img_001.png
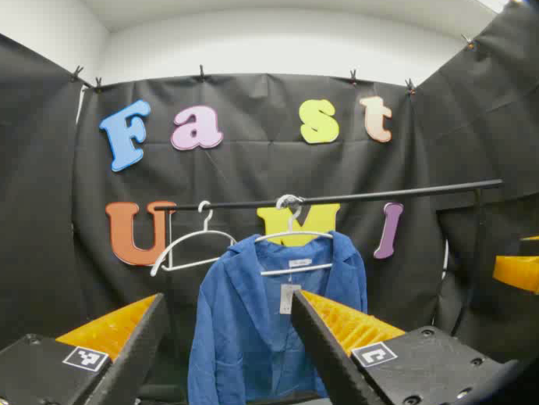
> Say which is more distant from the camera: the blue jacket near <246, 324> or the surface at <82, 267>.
surface at <82, 267>
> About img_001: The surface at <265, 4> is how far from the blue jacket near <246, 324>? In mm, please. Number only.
2215
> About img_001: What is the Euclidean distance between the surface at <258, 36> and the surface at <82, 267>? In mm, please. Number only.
1782
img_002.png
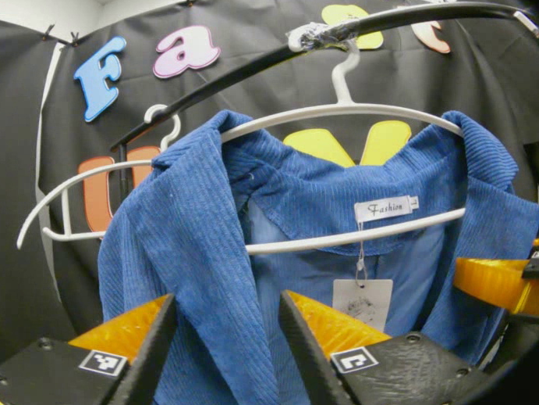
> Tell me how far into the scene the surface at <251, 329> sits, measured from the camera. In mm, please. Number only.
112
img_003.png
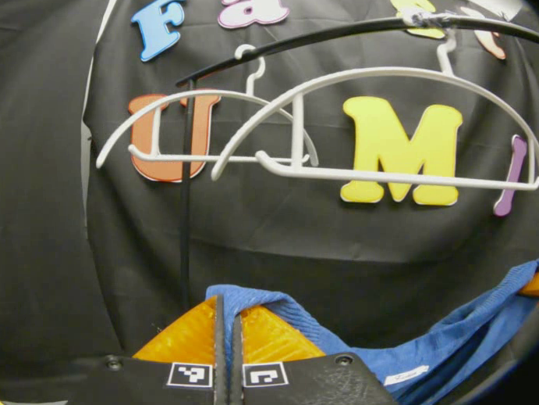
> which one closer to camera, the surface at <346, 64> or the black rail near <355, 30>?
black rail near <355, 30>
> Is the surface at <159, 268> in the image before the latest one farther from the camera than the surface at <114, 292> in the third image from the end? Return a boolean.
False
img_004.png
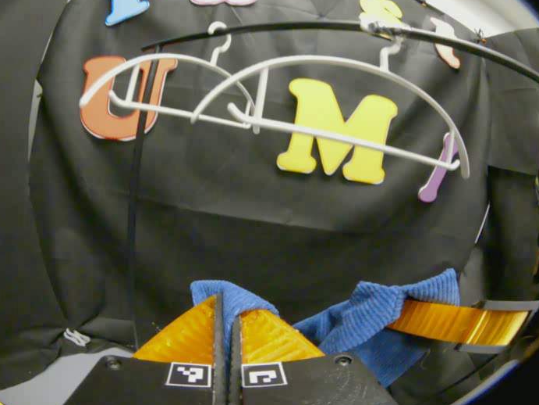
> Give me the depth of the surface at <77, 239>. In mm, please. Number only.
636
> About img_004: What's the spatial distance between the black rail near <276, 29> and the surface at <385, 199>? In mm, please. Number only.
648
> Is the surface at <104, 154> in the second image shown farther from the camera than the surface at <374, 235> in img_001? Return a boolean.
False
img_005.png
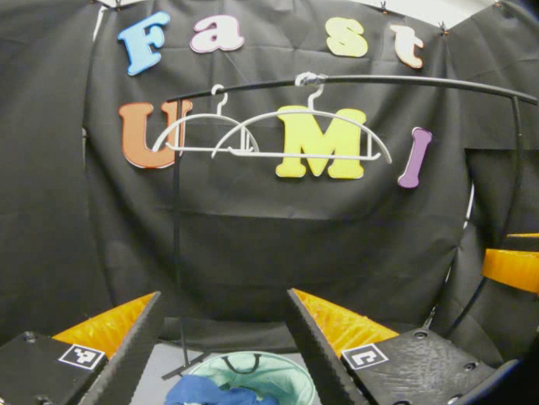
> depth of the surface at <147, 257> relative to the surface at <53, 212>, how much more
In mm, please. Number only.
309
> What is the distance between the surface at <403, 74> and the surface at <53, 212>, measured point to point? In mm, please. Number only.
1507
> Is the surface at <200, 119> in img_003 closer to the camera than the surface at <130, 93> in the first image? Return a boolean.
True
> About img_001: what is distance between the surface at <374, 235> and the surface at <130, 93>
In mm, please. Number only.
1277
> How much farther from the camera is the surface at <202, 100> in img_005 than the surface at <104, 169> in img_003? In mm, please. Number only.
173
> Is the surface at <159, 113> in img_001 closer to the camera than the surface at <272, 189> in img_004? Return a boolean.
False
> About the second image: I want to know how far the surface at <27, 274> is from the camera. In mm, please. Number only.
452
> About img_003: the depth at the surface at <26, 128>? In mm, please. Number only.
414
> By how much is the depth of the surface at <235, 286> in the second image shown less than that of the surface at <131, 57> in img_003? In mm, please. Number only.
461
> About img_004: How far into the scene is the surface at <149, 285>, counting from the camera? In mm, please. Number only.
716
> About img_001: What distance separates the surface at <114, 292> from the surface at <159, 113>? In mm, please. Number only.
897
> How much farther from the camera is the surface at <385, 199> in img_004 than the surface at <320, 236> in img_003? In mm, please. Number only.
132
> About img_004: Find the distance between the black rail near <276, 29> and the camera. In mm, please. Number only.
250
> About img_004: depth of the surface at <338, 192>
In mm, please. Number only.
705
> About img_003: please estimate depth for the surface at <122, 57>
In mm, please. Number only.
573
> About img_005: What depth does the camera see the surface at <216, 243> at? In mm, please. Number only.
942
